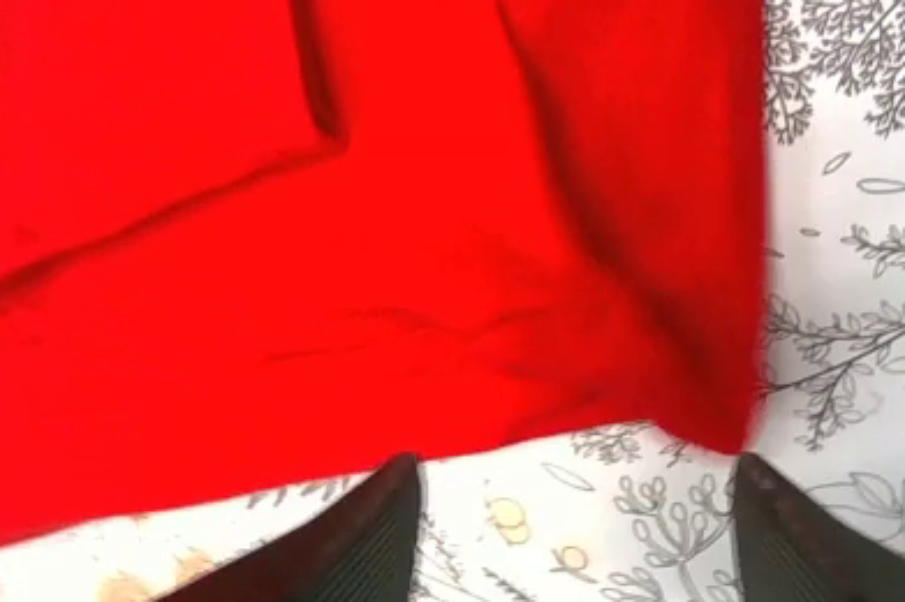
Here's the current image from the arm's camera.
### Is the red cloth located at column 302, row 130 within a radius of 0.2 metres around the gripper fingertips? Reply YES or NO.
YES

